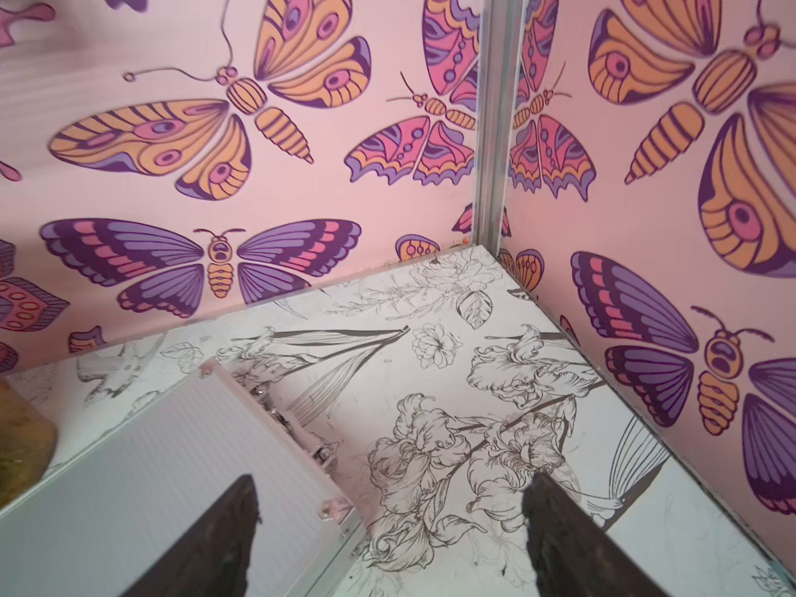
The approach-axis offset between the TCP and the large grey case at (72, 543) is 7.1 cm.
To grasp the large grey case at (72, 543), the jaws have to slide left.
